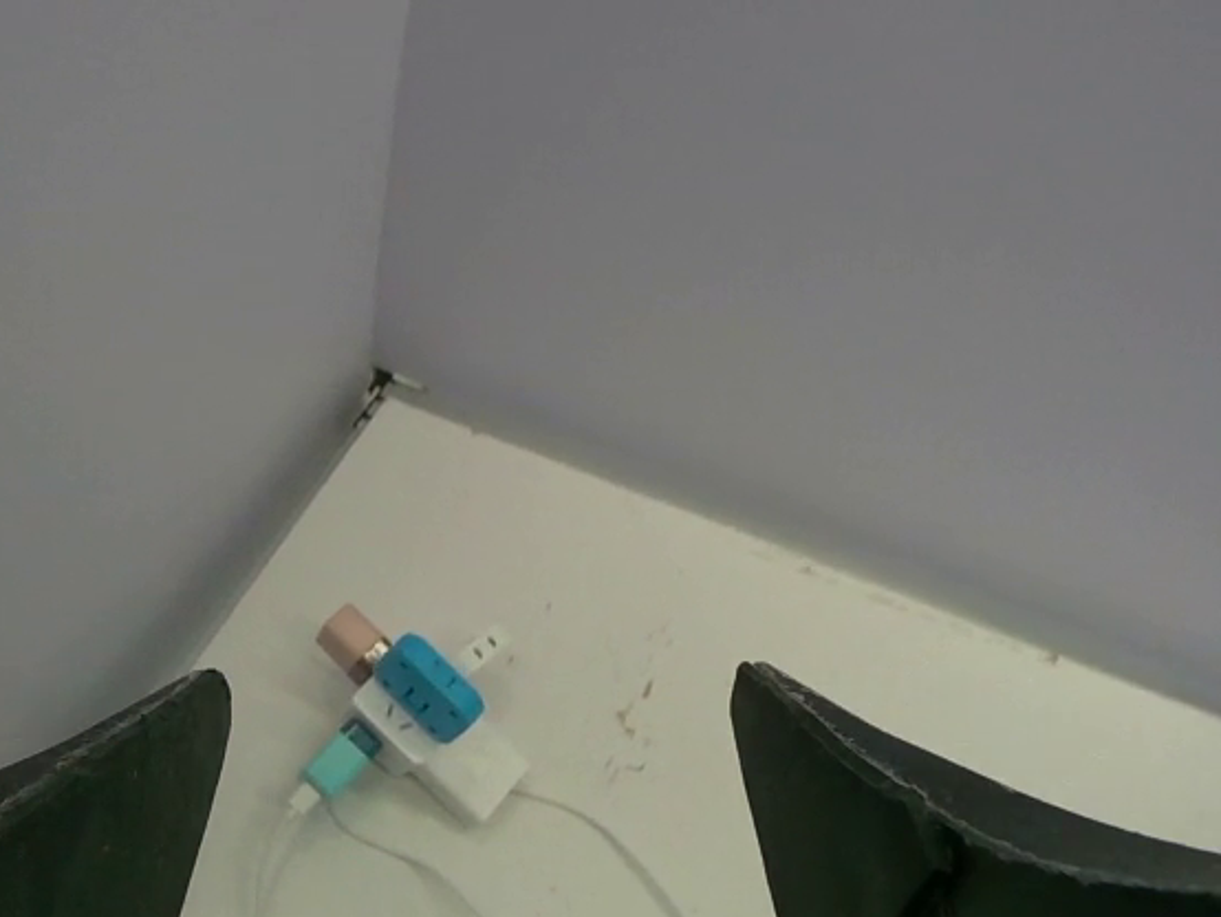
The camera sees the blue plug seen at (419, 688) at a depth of 49.3cm.
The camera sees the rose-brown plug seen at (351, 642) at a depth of 54.0cm.
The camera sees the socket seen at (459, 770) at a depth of 54.4cm.
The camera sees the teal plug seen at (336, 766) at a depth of 51.3cm.
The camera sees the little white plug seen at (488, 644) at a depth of 55.9cm.
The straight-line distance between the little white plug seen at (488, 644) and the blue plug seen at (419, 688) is 7.7cm.
